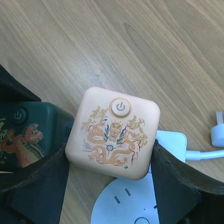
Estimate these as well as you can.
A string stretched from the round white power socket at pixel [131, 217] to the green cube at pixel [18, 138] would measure 12.8 centimeters.
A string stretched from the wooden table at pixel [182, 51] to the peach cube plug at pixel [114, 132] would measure 16.8 centimeters.
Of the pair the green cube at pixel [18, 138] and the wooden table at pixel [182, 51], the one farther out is the wooden table.
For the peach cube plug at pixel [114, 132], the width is 5.5 centimeters.
